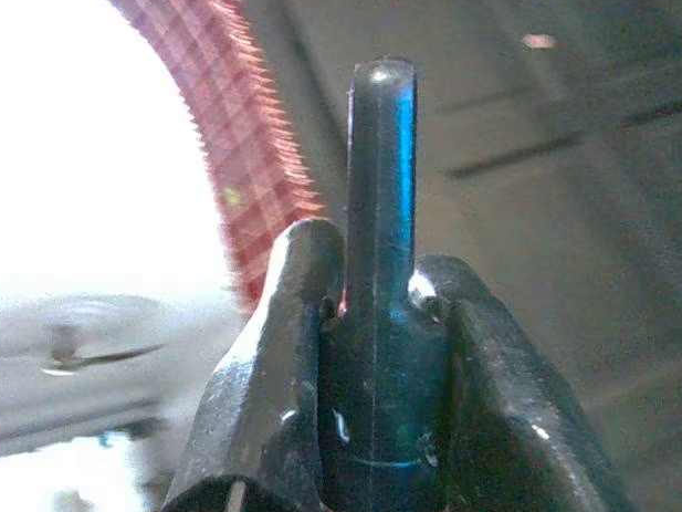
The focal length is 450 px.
**Question:** What's the z-distance of the spot at pixel [443, 362] from the camera? Round it. Tell me briefly.
**Answer:** Maybe 0.07 metres.

**Question:** What's the depth to the spot at pixel [450, 468]? Round it. Tell me briefly.
**Answer:** Estimated at 0.07 metres.

**Question:** From where this photo was taken, how far away is the spot at pixel [359, 179]? Round it. Tell me briefly.
**Answer:** Somewhere near 0.07 metres.

**Question:** The spot at pixel [443, 394] — depth? Round it. Tell me briefly.
**Answer:** About 0.07 metres.

**Question:** Please give distance of the spot at pixel [443, 394] from the spot at pixel [359, 179]. Round it. Tell me briefly.
**Answer:** That's roughly 0.03 metres.

